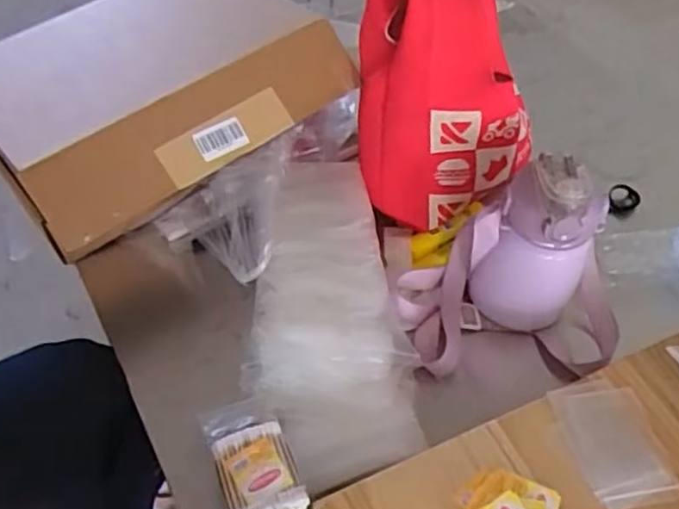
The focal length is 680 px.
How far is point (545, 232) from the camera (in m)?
0.620
